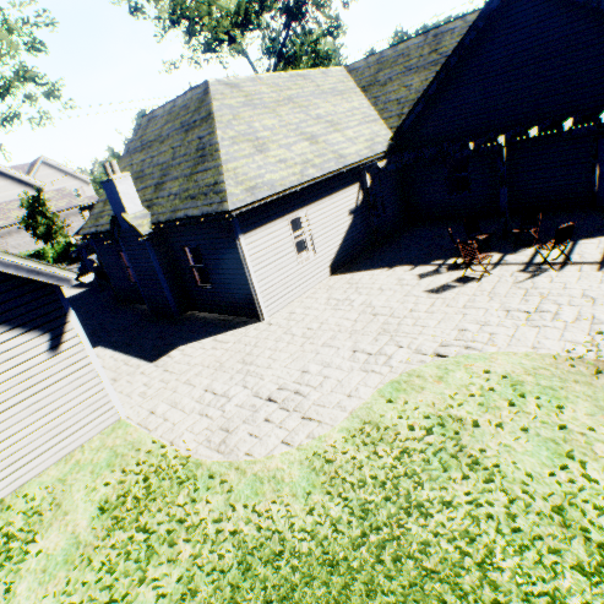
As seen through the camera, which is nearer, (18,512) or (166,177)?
(18,512)

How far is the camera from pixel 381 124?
18.2m

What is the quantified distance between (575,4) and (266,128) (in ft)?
33.1

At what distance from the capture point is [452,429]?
6108 mm

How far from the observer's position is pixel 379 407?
702 centimetres

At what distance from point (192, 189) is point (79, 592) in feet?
34.4

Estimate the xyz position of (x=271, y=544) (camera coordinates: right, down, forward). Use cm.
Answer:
(-40, 315, 500)

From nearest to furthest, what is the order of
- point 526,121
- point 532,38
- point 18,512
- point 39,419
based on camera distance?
point 18,512 → point 39,419 → point 532,38 → point 526,121

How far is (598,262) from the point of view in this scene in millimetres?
10158

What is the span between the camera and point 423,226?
689 inches

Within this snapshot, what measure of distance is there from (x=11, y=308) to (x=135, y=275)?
801 centimetres

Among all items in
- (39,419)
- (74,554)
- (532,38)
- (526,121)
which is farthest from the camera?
(526,121)

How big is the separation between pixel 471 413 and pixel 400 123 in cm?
1504

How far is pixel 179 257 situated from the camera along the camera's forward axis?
44.4 feet

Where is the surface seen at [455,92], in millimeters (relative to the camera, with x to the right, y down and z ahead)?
(5751, -7898, 15306)

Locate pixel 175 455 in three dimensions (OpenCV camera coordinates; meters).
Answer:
(-2.35, 2.84, 7.10)

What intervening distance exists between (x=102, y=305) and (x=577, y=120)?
20.6m

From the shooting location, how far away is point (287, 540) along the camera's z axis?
497cm

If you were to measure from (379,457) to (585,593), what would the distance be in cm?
264

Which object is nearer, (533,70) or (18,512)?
(18,512)

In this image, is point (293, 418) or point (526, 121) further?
point (526, 121)

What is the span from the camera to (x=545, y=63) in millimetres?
13396

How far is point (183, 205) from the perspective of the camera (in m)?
12.3
